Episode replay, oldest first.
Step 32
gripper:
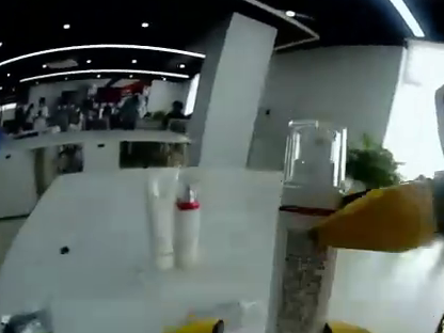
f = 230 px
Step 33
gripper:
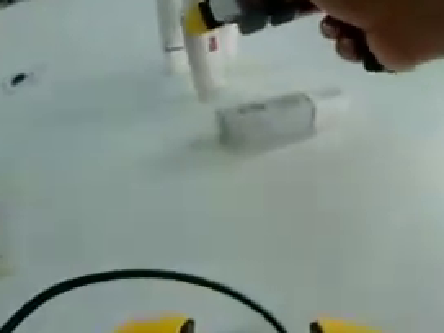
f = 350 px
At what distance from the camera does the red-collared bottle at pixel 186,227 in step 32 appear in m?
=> Approximately 0.376 meters
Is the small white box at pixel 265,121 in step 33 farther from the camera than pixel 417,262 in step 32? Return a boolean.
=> False
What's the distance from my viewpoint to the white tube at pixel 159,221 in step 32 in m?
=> Approximately 0.355 meters
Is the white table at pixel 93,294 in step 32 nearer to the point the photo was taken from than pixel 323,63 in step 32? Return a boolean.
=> True
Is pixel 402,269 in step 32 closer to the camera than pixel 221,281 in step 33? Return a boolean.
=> False
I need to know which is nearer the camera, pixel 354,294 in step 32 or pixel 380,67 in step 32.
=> Pixel 354,294 in step 32
